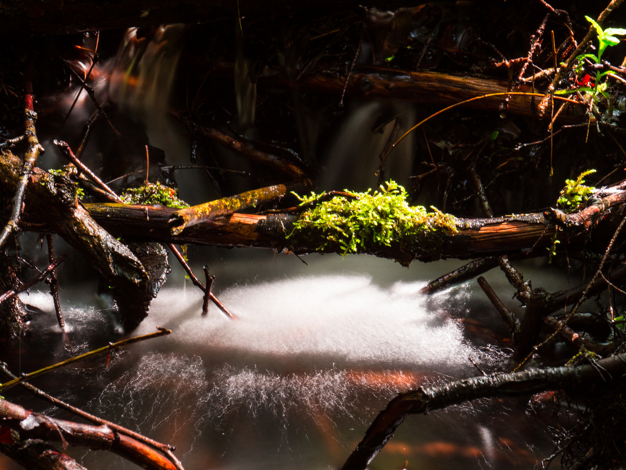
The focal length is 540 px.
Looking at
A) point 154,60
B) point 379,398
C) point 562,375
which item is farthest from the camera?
point 154,60

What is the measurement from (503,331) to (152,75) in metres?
3.28

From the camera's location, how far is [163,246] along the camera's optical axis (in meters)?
3.56

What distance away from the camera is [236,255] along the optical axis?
4.61 meters

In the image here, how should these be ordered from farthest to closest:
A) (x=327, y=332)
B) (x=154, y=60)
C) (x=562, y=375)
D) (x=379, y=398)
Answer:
1. (x=154, y=60)
2. (x=327, y=332)
3. (x=379, y=398)
4. (x=562, y=375)

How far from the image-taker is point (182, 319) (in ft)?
12.5

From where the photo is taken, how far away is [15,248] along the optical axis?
3.39 metres

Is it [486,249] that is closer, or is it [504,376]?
[504,376]

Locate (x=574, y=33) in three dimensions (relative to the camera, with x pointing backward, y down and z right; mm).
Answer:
(-3760, -1411, 1828)

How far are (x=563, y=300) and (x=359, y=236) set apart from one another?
115 centimetres

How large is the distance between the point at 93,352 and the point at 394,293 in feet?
9.16

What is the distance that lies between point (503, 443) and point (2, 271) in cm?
294

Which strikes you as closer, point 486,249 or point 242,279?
point 486,249

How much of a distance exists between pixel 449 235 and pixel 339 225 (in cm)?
58

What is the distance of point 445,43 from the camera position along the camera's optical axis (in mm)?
4030

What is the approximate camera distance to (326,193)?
296cm

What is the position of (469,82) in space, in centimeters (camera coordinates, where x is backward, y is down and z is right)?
(-373, -106, 108)

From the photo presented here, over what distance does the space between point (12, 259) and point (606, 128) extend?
377 centimetres

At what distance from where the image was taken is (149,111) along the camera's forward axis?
437 cm

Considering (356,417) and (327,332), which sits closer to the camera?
(356,417)

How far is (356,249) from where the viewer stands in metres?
2.89

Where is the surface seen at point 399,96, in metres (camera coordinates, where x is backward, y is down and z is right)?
(-3.92, -1.02, 0.63)

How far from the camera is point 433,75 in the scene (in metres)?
3.82
